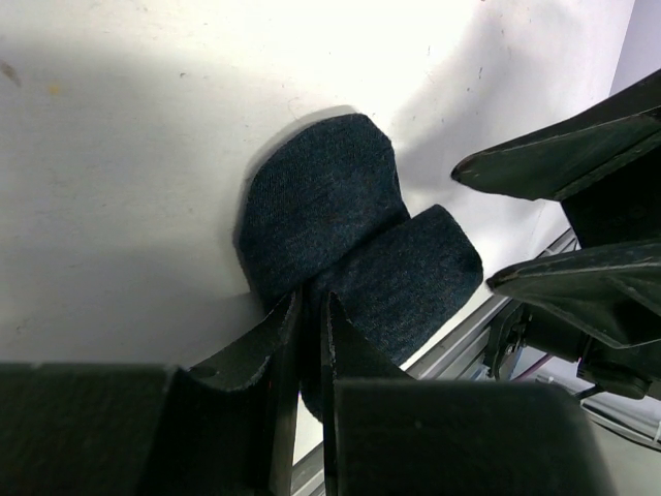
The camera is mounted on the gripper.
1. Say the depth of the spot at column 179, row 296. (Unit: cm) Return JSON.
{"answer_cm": 11.9}
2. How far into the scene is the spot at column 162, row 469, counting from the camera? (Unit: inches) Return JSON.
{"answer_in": 1.2}
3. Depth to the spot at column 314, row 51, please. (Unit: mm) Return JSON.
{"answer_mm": 132}
